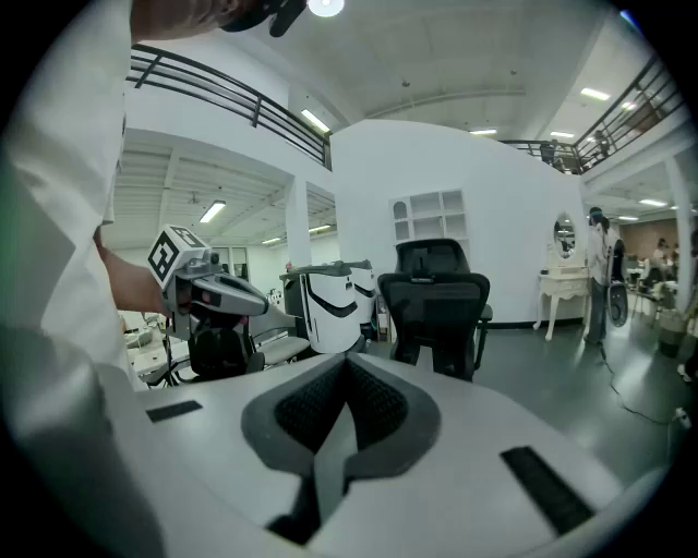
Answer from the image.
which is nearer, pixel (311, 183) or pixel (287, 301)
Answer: pixel (287, 301)
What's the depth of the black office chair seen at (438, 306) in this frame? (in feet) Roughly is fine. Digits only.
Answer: 2
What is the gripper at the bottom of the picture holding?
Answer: Nothing
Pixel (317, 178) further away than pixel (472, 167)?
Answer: yes
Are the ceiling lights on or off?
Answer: On
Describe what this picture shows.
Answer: A fisheye view over a gripper's dark jaws shows a large white room with office chairs, a wall shelf, a white dressing table with an oval mirror, a person's arm with a marker-covered device on the left, and people in the background.
